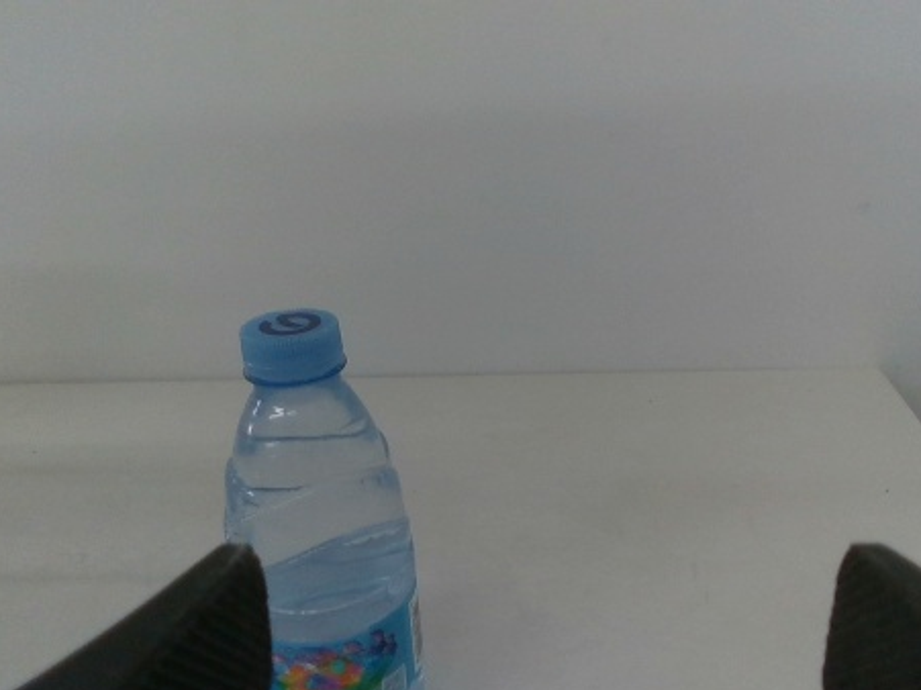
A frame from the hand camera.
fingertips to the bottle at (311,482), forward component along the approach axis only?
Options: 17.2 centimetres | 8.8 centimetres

17.2 centimetres

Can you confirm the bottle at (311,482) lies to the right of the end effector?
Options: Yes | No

No

